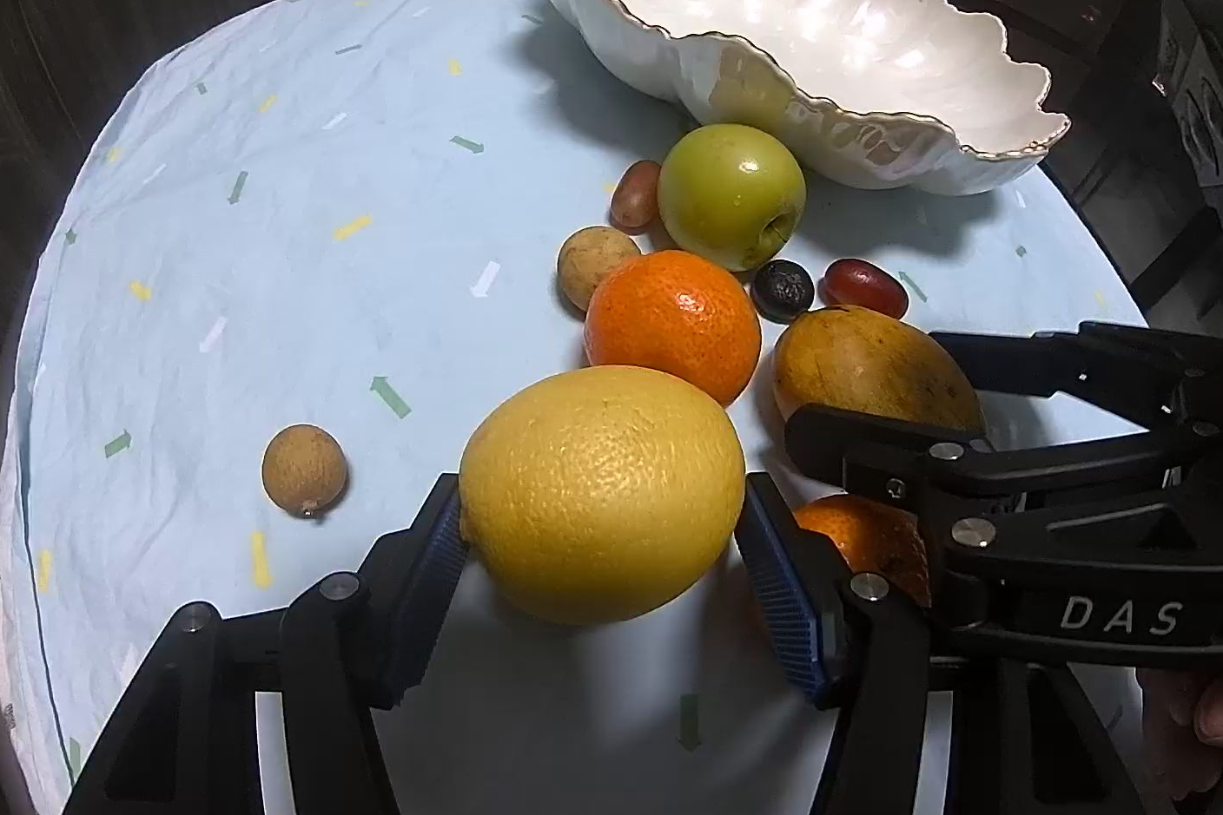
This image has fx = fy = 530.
the lemon @ (601, 484) physical width: 5.4 cm
distance between the lemon @ (601, 484) and the reddish small fruit @ (852, 280): 12.7 cm
the lemon @ (601, 484)/the reddish small fruit @ (852, 280) closer to camera: the lemon
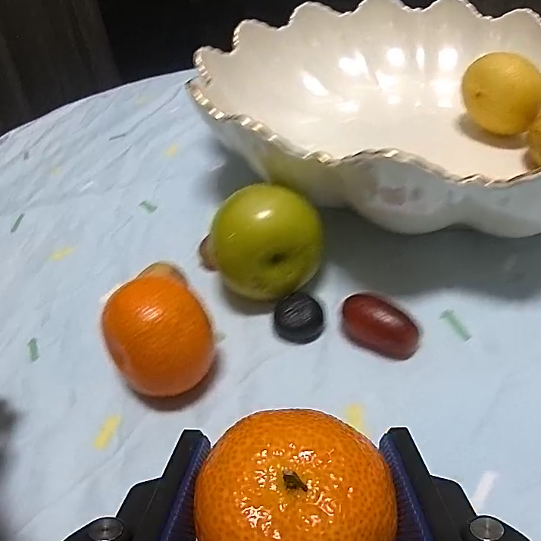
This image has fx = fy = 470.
distance between the white bowl @ (344, 110) and the green apple @ (264, 232): 17.8 cm
the green apple/the yellow fruit @ (504, 89) closer to camera: the green apple
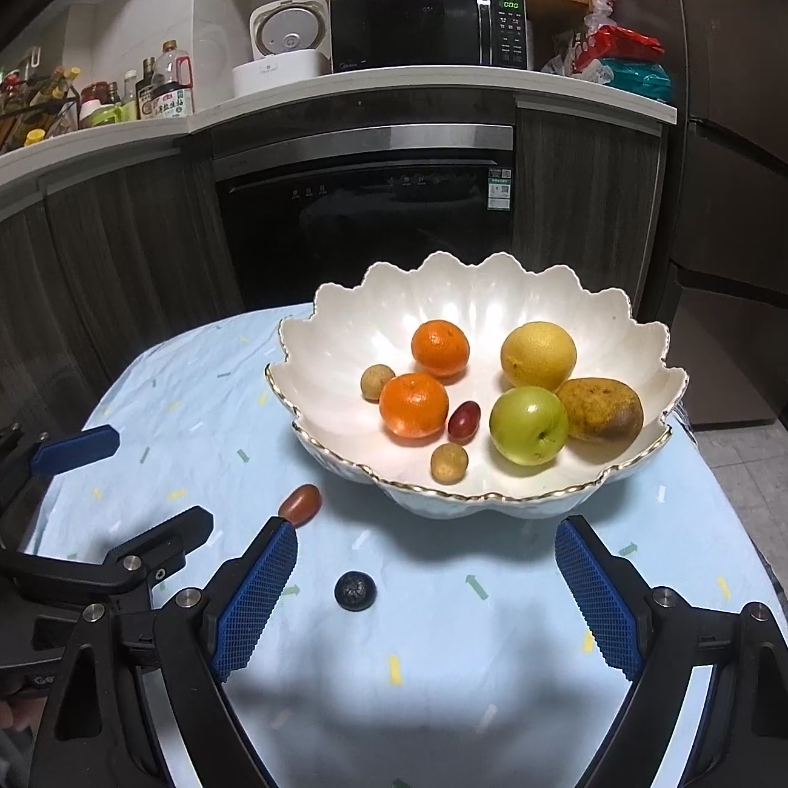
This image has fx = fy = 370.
distance between the small dark round fruit @ (462, 425) and the green apple @ (529, 419): 4.9 cm
the green apple/the small dark round fruit @ (462, 425) closer to camera: the green apple
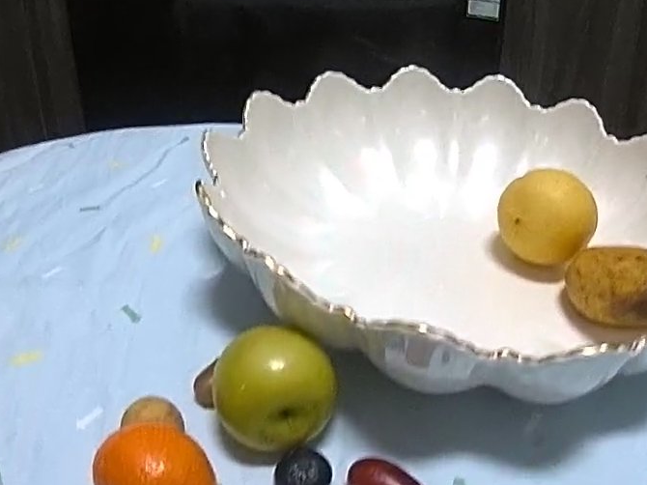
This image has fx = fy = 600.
distance between the green apple @ (276, 385) and the white scalloped bowl @ (356, 198): 19.5 cm
the white scalloped bowl/the yellow fruit @ (549, 215) closer to camera: the yellow fruit
